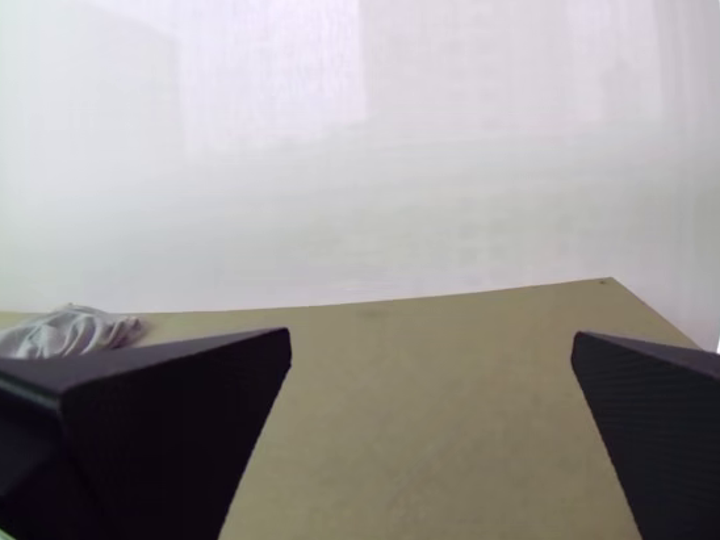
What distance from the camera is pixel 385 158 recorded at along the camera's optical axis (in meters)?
0.56

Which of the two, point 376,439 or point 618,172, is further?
point 618,172

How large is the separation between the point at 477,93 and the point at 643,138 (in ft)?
0.81

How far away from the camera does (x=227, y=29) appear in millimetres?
531

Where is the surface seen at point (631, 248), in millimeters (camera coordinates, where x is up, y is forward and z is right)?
(24, 556, 381)

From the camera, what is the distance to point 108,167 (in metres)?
0.60

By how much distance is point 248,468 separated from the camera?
291 mm

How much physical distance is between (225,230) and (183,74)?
22.7cm

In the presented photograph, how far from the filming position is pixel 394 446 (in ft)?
0.98

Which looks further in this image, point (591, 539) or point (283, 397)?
point (283, 397)

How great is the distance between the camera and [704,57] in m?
0.46

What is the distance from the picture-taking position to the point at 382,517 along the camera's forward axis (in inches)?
9.30

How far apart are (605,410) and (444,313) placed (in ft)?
1.40

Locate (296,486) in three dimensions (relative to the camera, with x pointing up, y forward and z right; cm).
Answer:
(-14.1, 26.9, -4.6)

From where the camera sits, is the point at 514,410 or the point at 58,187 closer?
the point at 514,410

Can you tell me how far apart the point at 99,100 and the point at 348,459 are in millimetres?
613

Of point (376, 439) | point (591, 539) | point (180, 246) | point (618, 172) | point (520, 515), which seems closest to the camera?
point (591, 539)

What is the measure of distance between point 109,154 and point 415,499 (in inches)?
24.32

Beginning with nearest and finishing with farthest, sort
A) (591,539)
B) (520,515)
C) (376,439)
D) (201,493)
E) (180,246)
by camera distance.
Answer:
1. (201,493)
2. (591,539)
3. (520,515)
4. (376,439)
5. (180,246)

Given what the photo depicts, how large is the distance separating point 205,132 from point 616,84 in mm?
564

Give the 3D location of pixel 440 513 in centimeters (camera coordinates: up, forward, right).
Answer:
(-14.2, 23.2, 4.1)

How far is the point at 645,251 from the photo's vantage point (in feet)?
1.82

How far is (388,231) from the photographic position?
0.58m
